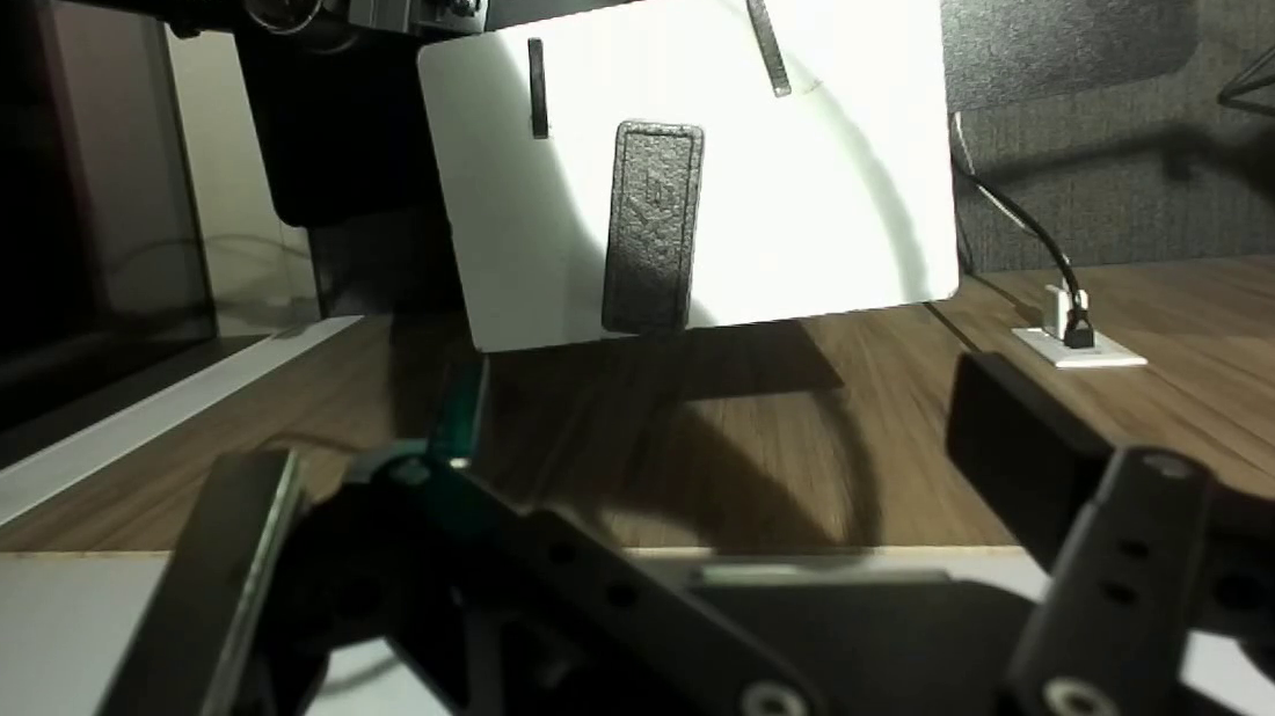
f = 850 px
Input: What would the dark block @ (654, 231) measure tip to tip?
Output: approx. 12.5 centimeters
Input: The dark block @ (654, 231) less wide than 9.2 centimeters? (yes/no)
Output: yes
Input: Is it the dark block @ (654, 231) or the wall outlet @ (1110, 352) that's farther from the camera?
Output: the wall outlet
